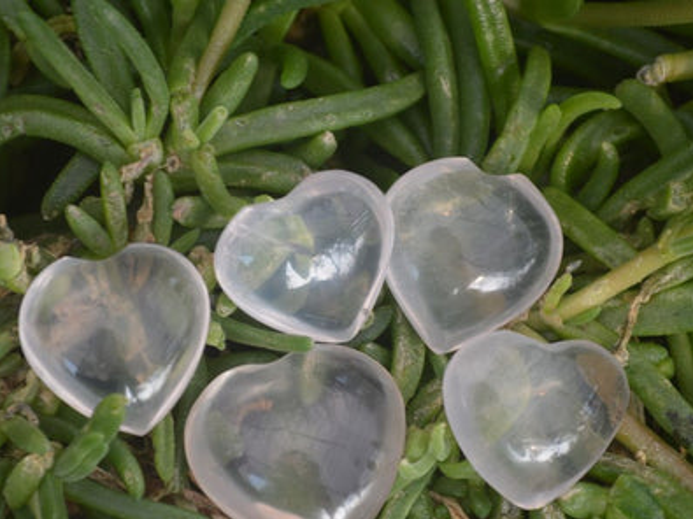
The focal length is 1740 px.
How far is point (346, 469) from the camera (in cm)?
24.0
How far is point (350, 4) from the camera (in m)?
0.264
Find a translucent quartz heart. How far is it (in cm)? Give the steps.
Location: (299, 446)
Opposite edges: (190, 463), (404, 428)
Size in pixels = sqrt((404 - 190)^2 + (463 - 428)^2) = 217 px
Actual size ≈ 3.0 cm
Depth = focal length * actual size / size in pixels = 1740 * 3.0 / 217 = 24.1 cm
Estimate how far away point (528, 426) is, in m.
0.243
